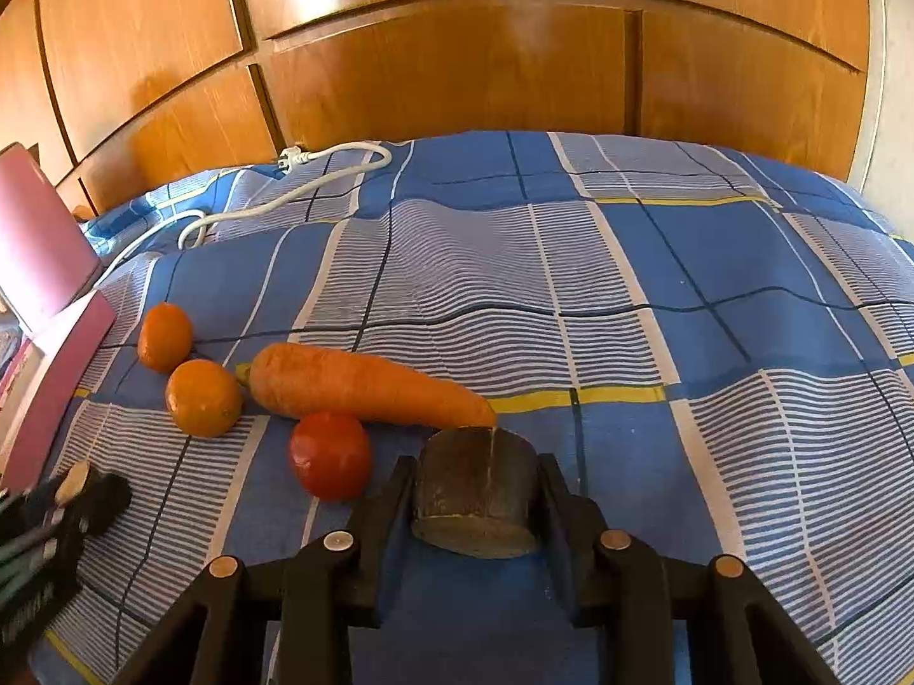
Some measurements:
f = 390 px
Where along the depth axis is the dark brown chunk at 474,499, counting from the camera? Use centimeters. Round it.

I'd say 9 centimeters.

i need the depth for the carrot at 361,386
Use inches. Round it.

It's 5 inches away.

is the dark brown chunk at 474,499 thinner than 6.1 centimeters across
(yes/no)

Yes.

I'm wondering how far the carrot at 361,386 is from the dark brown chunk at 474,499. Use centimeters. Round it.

Looks like 6 centimeters.

